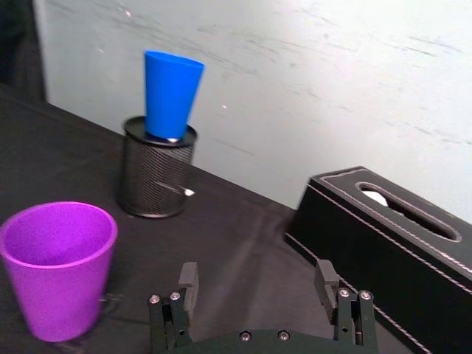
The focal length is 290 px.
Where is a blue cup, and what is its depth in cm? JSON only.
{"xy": [171, 91], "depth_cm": 28.6}
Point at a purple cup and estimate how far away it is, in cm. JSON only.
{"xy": [60, 266], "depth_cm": 15.5}
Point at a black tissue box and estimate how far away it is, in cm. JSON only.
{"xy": [398, 236], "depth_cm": 25.8}
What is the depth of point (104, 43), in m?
0.803
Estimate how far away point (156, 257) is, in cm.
29.0
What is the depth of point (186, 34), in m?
0.695
